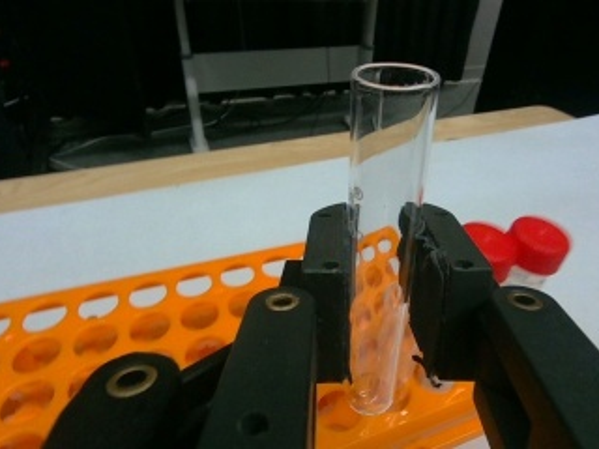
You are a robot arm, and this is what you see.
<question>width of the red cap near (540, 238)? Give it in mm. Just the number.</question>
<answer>20</answer>
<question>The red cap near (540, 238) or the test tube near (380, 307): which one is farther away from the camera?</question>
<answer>red cap</answer>
